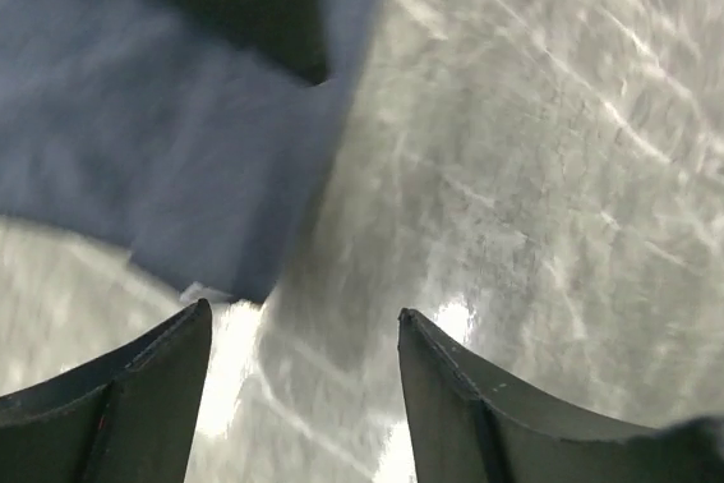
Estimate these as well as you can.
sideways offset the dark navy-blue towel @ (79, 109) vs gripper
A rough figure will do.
Close to 11 cm left.
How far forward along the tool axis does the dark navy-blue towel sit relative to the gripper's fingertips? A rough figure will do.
12 cm along the approach axis.
